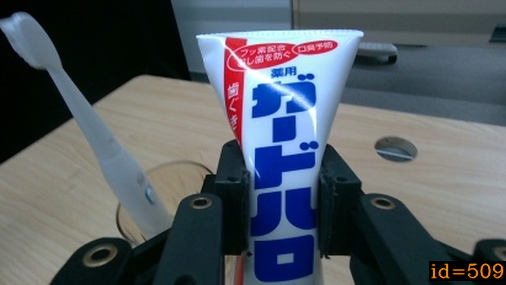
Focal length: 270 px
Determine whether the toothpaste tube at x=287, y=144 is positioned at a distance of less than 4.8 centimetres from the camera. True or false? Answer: false
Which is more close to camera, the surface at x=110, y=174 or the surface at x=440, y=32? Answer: surface at x=110, y=174
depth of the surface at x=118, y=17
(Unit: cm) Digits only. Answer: 120.0
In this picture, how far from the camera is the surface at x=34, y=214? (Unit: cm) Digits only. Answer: 33.6
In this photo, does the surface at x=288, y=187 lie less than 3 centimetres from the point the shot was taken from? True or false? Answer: false
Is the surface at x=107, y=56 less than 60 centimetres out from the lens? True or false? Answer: false
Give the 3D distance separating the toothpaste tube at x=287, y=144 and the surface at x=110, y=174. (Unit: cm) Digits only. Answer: 11.2
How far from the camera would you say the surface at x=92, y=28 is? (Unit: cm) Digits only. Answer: 112.5
